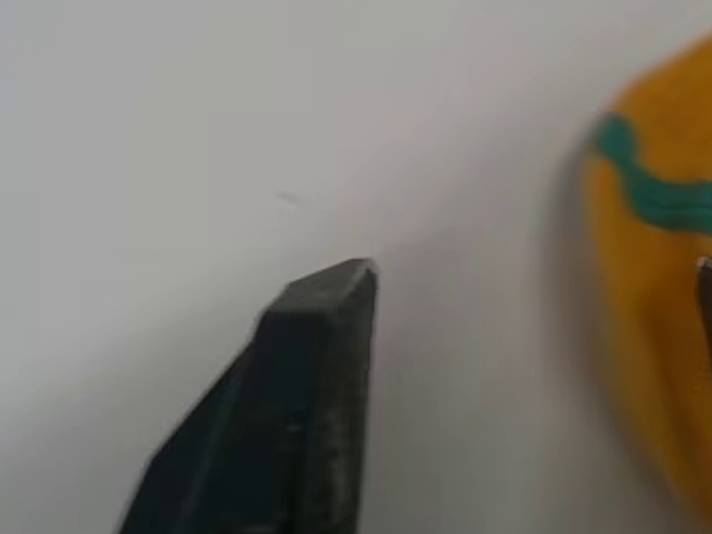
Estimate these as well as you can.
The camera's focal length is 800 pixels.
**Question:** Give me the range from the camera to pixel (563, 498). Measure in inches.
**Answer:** 4.1 inches

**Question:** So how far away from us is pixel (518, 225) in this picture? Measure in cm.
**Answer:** 12.7 centimetres

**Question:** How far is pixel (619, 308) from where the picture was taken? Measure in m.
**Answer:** 0.102 metres

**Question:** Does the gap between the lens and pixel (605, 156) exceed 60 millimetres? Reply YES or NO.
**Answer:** YES

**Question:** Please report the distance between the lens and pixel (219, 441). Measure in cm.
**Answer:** 6.6 centimetres

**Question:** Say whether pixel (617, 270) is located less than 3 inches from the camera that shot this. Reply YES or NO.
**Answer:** NO

